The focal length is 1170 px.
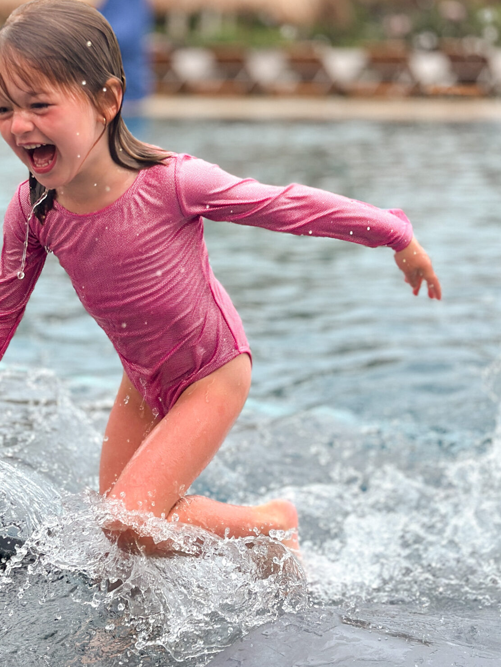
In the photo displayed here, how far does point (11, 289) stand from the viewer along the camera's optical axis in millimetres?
2734

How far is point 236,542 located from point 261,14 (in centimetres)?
2325

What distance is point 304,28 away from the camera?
31.7 meters

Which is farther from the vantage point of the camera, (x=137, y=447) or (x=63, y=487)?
(x=63, y=487)

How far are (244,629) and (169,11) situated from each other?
90.0 feet

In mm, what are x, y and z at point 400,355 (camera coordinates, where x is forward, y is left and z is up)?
(5741, -729, -106)

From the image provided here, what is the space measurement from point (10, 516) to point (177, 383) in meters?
0.66

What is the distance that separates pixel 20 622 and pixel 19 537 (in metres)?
0.25

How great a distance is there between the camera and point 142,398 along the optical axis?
9.62ft

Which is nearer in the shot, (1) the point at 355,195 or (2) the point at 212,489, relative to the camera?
(2) the point at 212,489

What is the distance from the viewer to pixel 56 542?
2.86 m

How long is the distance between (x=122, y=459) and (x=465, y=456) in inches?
70.1

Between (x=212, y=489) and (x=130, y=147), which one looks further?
(x=212, y=489)

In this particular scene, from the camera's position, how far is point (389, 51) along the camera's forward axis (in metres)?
21.6

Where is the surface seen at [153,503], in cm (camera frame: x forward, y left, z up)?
(261, 21, -37)

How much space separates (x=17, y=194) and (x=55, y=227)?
0.48ft

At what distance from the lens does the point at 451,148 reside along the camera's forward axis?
47.4 ft

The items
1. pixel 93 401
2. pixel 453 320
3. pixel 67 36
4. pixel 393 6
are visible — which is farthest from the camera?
pixel 393 6

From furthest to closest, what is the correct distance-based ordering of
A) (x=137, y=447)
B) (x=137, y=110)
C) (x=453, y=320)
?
(x=137, y=110)
(x=453, y=320)
(x=137, y=447)

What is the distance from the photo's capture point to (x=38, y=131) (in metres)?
2.34

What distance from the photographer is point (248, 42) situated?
30.3 m

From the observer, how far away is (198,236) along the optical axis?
8.81 ft

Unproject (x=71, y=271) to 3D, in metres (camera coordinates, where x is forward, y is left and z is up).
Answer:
(2.66, 0.41, 0.14)
